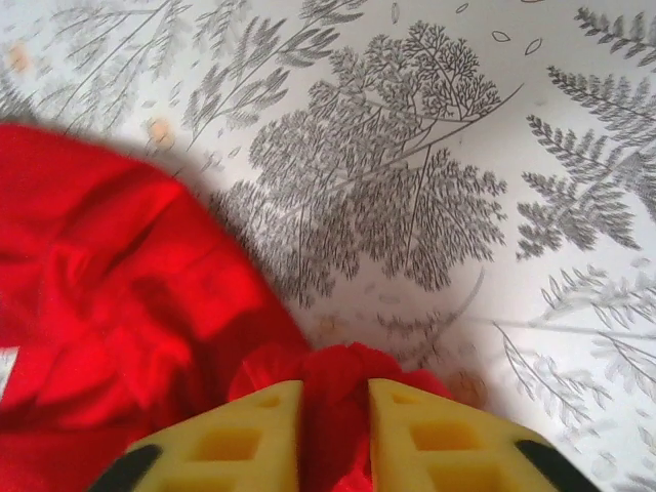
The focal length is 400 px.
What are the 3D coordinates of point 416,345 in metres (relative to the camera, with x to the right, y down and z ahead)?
(0.038, 0.044, 0.177)

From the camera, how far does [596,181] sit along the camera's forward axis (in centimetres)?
14.5

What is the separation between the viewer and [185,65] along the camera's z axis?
193 millimetres

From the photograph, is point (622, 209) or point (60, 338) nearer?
point (622, 209)

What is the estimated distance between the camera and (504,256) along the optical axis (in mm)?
159

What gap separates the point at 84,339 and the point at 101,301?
44 mm

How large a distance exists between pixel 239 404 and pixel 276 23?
0.161 metres

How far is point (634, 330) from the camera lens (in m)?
0.148

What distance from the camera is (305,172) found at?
0.594ft

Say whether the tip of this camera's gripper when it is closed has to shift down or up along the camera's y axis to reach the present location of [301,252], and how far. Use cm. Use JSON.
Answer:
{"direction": "up", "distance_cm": 3.2}

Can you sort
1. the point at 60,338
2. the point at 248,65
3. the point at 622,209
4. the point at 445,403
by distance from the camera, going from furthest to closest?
the point at 60,338 → the point at 248,65 → the point at 622,209 → the point at 445,403

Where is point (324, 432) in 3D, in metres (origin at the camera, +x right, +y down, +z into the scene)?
(-0.001, 0.038, 0.080)

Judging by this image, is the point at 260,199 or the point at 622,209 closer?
the point at 622,209

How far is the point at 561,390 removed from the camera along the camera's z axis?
0.160 m

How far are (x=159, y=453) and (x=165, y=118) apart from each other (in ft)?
0.586

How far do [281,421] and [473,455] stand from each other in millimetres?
32

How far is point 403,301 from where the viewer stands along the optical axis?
0.176 m

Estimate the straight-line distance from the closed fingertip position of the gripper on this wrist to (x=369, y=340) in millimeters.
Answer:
92

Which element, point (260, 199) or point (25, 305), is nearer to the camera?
point (260, 199)

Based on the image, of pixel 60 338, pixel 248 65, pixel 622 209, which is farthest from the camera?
pixel 60 338

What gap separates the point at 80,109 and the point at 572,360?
0.886ft

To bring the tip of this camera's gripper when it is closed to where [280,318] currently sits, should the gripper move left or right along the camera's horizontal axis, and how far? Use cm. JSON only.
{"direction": "left", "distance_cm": 2.5}

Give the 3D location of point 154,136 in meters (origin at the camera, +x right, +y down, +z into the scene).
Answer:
(-0.091, -0.056, 0.205)

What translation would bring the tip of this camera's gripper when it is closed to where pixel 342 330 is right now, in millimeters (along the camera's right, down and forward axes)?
(4, 4, 94)

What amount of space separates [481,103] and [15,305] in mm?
257

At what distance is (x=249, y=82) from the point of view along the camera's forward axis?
0.183 metres

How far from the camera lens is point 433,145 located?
0.162 m
